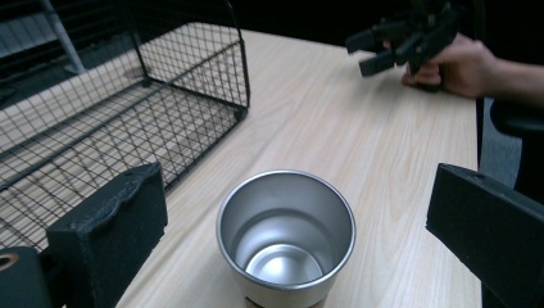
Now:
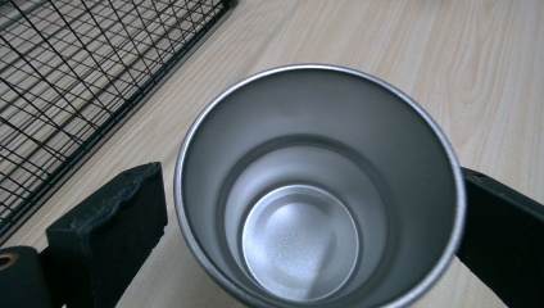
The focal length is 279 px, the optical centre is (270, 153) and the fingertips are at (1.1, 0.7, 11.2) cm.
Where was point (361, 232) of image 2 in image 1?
[323, 272]
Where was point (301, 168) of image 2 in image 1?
[284, 232]
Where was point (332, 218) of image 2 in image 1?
[305, 266]
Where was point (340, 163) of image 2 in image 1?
[306, 225]
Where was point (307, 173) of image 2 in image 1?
[288, 236]
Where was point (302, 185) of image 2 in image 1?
[285, 245]
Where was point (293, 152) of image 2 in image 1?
[278, 220]
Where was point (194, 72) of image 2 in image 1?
[214, 165]
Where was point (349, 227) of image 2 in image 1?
[316, 270]
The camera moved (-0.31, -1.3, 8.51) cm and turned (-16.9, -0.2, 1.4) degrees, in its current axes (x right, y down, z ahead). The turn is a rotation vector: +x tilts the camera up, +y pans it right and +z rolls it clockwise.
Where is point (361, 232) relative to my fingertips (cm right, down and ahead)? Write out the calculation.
In image 1: (323, 272)
Lens distortion: small
With the camera's turn undone = (323, 272) rotated by (16.9, 0.2, -1.4) degrees = (322, 182)
Parallax in y = 182 - 232 = -50 px
Pixels from centre = 182 - 153 = 29 px
Depth = (focal length × move down - pixels from centre × move ahead) / parallax = (279 × (-1.3) - 29 × 8.51) / (-50) = (-362.7 - 246.79) / (-50) = -609.49 / (-50) = 12.2 cm
Right of the camera = (x - centre x) × depth / focal length = (361 - 270) × 12.2 / 279 = 4.0 cm
Down from the camera = (y - centre y) × depth / focal length = (232 - 153) × 12.2 / 279 = 3.5 cm
Offset = (right, down, depth) - fingertips = (4.0, 3.5, 12.2) - (1.1, 0.7, 11.2) = (2.9, 2.8, 1.0) cm
Between the fingers? no
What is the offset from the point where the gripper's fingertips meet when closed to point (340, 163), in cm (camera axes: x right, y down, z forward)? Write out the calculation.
In image 1: (306, 225)
Lens distortion: small
With the camera's turn undone = (306, 225) rotated by (16.9, 0.2, -1.4) degrees = (307, 140)
Parallax in x = 307 - 340 = -33 px
Pixels from centre = 307 - 270 = 37 px
Depth = (focal length × move right - pixels from centre × move ahead) / parallax = (279 × (-0.31) - 37 × 8.51) / (-33) = (-86.49 - 314.87) / (-33) = -401.36 / (-33) = 12.2 cm
Right of the camera = (x - centre x) × depth / focal length = (340 - 270) × 12.2 / 279 = 3.1 cm
Down from the camera = (y - centre y) × depth / focal length = (163 - 153) × 12.2 / 279 = 0.4 cm
Offset = (right, down, depth) - fingertips = (3.1, 0.4, 12.2) - (1.1, 0.7, 11.2) = (2.0, -0.3, 1.0) cm
Between the fingers? maybe
